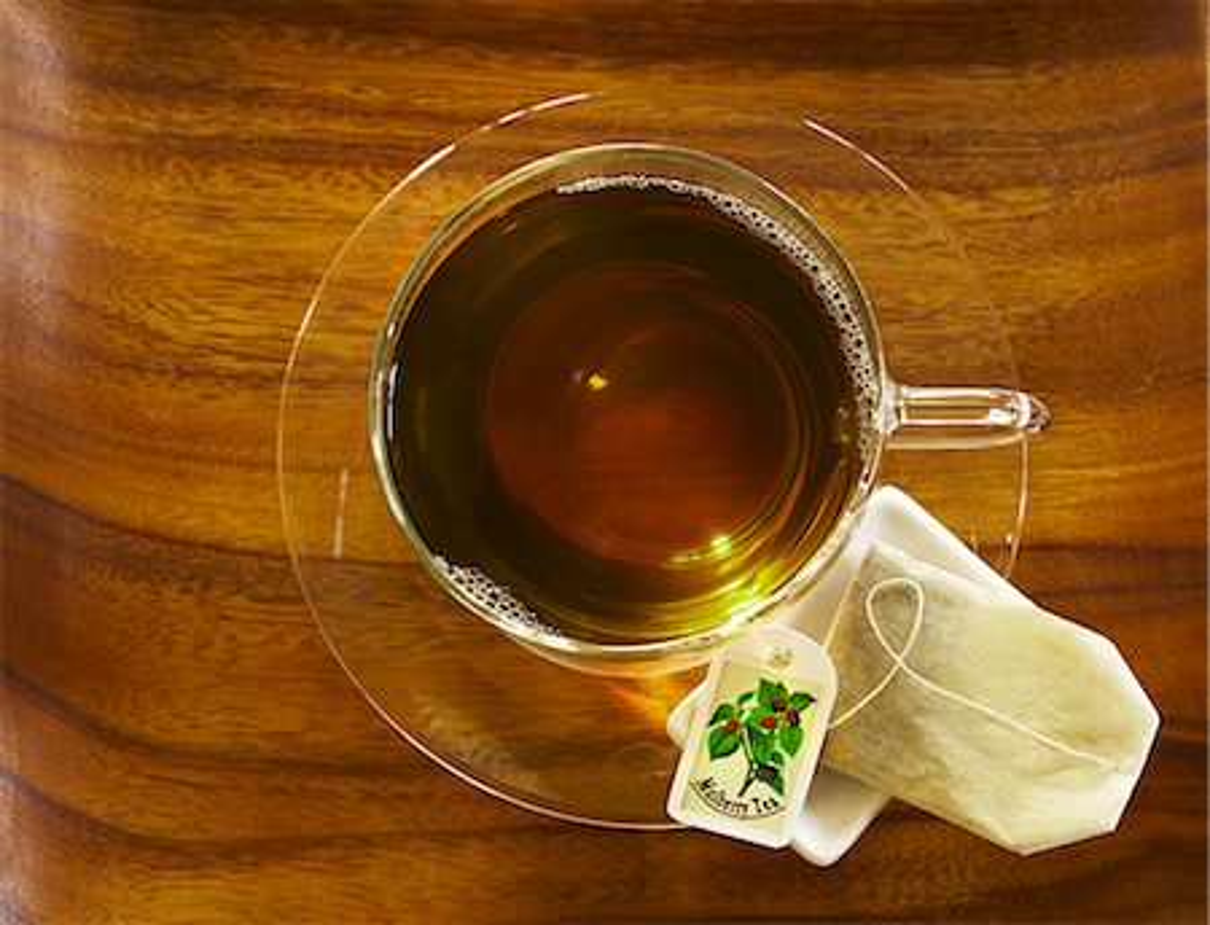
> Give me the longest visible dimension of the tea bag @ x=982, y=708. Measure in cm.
Maybe 6.2 cm.
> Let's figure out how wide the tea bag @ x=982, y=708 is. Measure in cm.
The tea bag @ x=982, y=708: about 4.2 cm.
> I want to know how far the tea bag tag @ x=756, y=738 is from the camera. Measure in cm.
Roughly 53.7 cm from the viewpoint.
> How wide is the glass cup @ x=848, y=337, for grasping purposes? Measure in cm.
About 9.2 cm across.
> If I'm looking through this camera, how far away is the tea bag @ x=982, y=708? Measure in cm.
About 54.6 cm.
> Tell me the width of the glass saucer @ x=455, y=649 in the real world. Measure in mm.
The glass saucer @ x=455, y=649: about 138 mm.
